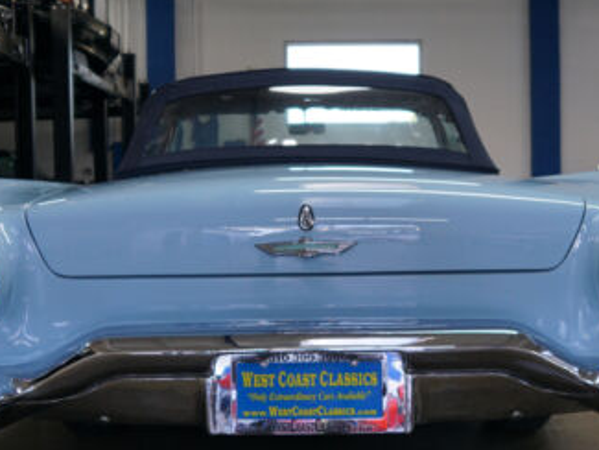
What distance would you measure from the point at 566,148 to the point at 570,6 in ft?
8.12

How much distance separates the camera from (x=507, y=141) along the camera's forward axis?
11792mm

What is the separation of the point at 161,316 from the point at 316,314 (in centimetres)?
36

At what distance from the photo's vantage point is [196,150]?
236 centimetres

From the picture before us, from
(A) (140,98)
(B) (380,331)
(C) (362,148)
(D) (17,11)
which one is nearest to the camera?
(B) (380,331)

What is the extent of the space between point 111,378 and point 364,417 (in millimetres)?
552

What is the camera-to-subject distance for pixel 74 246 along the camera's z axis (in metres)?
1.56

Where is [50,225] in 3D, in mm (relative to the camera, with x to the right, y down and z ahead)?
(-573, 3, 1571)

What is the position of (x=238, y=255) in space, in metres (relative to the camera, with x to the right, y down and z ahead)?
(-0.14, 0.07, 1.55)

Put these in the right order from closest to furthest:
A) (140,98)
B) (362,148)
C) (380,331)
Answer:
(380,331) → (362,148) → (140,98)

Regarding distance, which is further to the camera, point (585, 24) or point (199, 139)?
point (585, 24)

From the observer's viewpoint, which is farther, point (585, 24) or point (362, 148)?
point (585, 24)

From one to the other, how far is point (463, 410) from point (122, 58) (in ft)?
27.9

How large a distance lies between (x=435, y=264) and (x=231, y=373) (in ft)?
1.72

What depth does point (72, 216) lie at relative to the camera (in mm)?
1575

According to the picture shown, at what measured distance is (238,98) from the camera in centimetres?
257

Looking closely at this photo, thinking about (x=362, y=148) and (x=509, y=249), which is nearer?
(x=509, y=249)

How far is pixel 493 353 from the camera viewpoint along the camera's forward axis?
143 cm

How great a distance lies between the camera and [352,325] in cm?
156

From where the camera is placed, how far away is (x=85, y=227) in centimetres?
156

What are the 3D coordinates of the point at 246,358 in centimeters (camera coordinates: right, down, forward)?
(-11, 29, 145)

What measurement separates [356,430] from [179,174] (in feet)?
3.29

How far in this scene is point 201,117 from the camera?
8.42 ft
